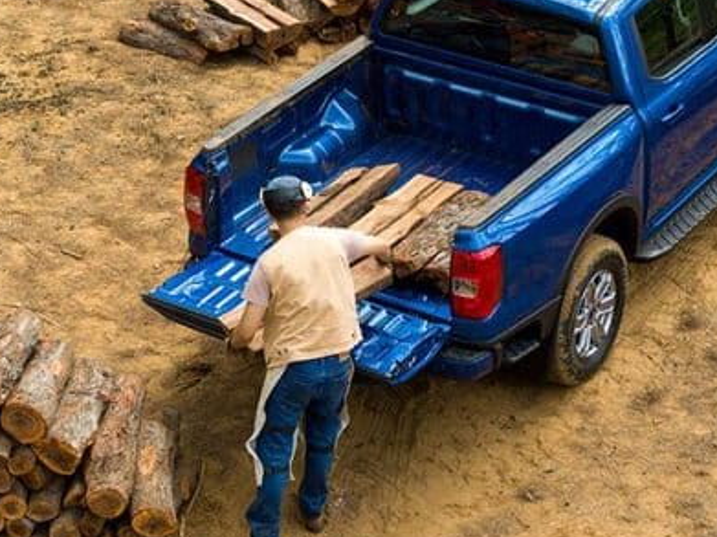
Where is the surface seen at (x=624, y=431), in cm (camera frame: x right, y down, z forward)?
(133, 82, 810)

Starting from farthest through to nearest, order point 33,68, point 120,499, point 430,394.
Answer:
point 33,68 → point 430,394 → point 120,499

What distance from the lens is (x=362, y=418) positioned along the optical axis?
8195 mm

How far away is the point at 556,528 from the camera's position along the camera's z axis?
7501 millimetres

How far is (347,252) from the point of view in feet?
23.3

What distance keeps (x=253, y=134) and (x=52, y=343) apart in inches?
58.4

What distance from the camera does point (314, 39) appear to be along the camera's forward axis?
11796 millimetres

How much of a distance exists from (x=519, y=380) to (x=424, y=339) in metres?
1.18

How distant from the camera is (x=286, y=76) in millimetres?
11335

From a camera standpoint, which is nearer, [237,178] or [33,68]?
[237,178]

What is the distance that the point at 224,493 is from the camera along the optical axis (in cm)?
774

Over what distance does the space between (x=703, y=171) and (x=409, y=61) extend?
5.90 feet

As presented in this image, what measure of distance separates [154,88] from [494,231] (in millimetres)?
4534

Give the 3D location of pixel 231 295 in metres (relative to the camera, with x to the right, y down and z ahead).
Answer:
(-0.59, 0.13, 7.67)

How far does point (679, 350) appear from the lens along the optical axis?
8.67 metres

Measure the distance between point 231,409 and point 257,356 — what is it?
1.37 feet

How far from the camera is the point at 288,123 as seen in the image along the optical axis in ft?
27.7

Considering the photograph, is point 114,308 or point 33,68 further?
point 33,68

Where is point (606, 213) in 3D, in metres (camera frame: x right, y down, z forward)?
(1.23, -0.27, 8.05)

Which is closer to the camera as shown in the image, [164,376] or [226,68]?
[164,376]

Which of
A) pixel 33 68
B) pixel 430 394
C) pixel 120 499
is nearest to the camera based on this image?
pixel 120 499

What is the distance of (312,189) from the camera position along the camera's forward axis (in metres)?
8.45

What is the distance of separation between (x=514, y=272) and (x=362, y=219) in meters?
1.05
